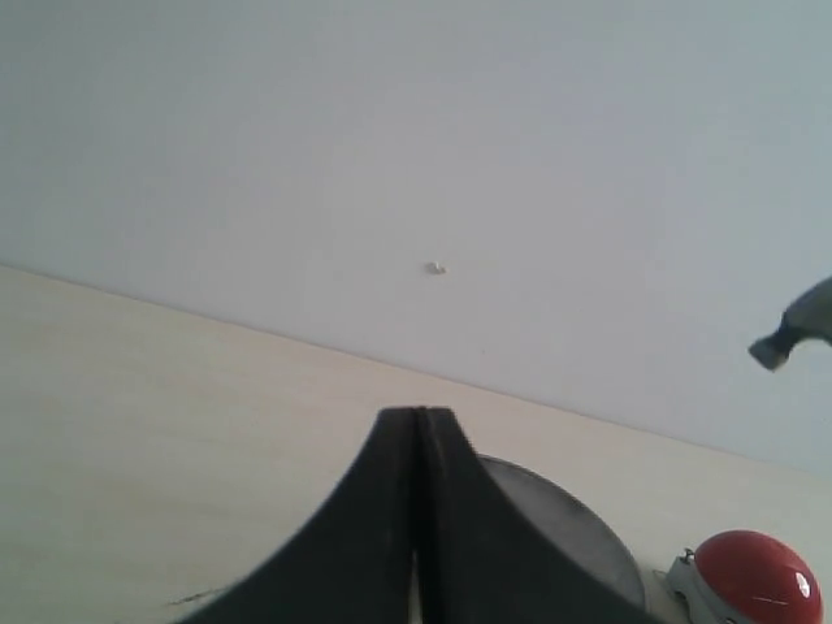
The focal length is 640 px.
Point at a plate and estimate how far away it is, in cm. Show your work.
Pixel: (567, 533)
Opposite edges: (485, 455), (644, 587)
Apparent size = sqrt((644 - 485)^2 + (587 - 455)^2) = 207 px
Actual size: about 16.3 cm
Depth = focal length * actual size / apparent size = 640 * 16.3 / 207 = 50.4 cm
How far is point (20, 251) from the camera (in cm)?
64.8
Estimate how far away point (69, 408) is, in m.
0.477
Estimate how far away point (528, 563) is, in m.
0.070
